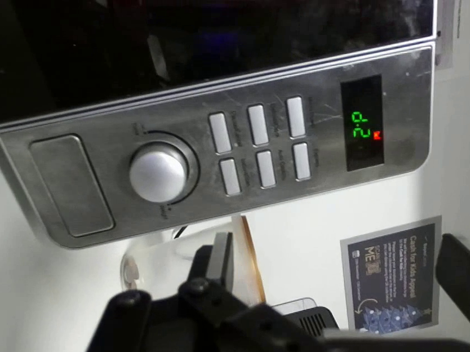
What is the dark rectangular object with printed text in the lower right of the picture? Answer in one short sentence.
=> It is a poster for a Cash for Kids appeal.
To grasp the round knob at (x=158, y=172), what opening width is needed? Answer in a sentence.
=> The round knob at (x=158, y=172) measures 1.2 inches across.
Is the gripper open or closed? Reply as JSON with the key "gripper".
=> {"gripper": "open"}
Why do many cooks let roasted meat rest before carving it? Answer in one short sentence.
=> Resting helps the meat keep more of its juices when it is cut.
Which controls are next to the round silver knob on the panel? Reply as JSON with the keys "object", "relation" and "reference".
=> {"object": "push buttons", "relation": "next to", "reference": "round silver knob"}
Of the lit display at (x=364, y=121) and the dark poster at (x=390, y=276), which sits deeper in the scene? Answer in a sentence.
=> Of the lit display at (x=364, y=121) and the dark poster at (x=390, y=276), the one farther from the camera is the dark poster.
